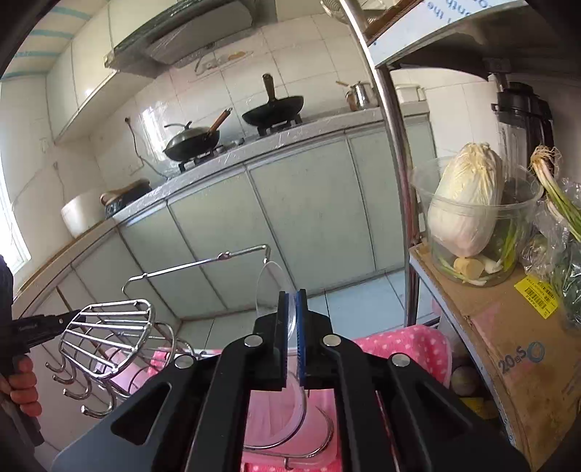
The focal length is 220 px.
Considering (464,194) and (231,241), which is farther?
(231,241)

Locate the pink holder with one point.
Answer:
(276, 418)

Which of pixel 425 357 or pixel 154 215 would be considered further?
pixel 154 215

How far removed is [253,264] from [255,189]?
0.35 m

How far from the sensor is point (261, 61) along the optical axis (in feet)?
3.38

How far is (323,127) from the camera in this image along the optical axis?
728 mm

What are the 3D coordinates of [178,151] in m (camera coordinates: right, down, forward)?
(-0.573, -0.444, 0.961)

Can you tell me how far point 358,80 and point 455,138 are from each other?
803 mm

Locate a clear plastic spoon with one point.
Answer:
[271, 290]

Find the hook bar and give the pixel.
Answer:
[174,268]

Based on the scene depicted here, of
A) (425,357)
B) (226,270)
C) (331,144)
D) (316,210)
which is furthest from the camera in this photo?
(226,270)

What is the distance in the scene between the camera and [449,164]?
0.30m

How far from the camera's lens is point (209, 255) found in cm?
98.3

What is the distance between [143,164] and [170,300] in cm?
98.0

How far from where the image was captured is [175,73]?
1.02 meters

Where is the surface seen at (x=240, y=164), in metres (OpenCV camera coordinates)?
(-0.193, -0.286, 0.801)

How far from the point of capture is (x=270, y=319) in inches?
3.93

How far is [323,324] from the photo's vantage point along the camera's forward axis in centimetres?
9.5

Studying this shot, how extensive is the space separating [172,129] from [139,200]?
0.67 metres

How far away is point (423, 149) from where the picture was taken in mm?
752
